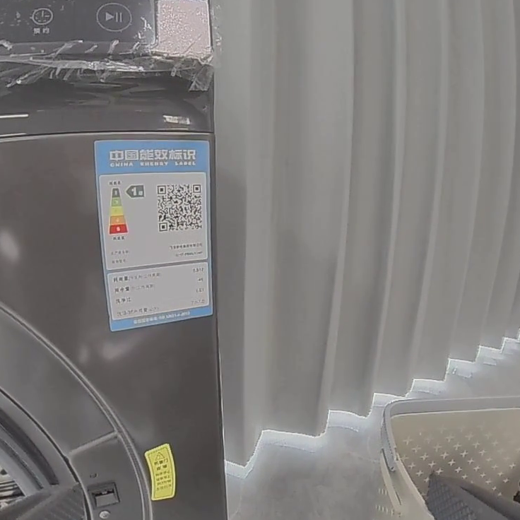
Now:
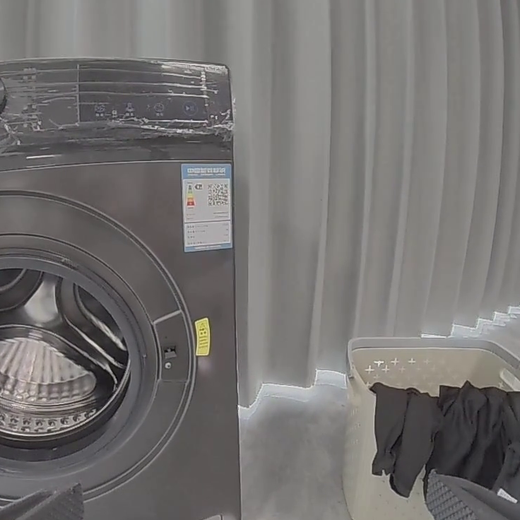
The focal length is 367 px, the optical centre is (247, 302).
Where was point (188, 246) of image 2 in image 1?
[120, 319]
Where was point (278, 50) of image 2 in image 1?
[285, 10]
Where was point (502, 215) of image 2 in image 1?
out of view
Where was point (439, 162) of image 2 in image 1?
[474, 159]
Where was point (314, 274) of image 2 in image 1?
[329, 300]
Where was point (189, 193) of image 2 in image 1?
[115, 206]
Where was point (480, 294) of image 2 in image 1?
[508, 310]
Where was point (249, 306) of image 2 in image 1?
[245, 346]
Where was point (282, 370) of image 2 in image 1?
[287, 414]
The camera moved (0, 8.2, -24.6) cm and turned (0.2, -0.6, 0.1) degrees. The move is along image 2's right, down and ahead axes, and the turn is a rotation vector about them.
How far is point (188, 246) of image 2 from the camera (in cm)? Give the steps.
Same point in image 1: (120, 319)
Lens distortion: small
Corrected for the turn = (120, 319) rotated by (-0.2, 0.6, -0.1) degrees = (124, 320)
Shift in y = 320 - 246 = 74 px
Pixels from centre = 320 - 302 = 18 px
Depth = (focal length · move down - pixels from centre · move ahead) / shift = (367 · 8.2 - 18 · (-24.6)) / 74 = (3009.4 - (-442.8)) / 74 = 3452.2 / 74 = 46.7 cm
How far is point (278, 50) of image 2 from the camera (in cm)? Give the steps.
Same point in image 1: (285, 10)
Lens distortion: too large to triangulate
Depth ≈ 90.5 cm
